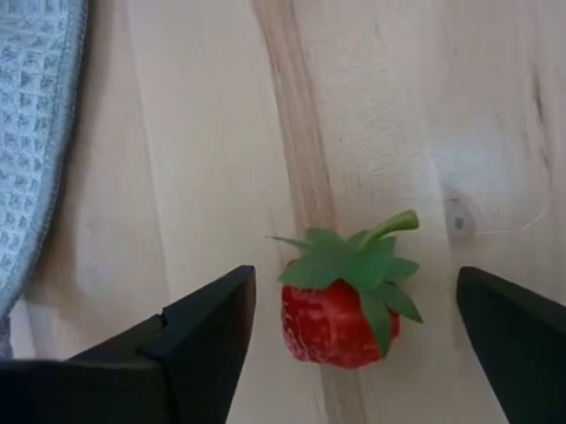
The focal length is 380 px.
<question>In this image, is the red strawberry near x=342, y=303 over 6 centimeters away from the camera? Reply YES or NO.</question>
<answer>YES.</answer>
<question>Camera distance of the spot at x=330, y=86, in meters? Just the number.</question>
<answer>0.138</answer>
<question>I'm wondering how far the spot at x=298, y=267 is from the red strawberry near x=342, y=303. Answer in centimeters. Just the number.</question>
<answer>1.7</answer>
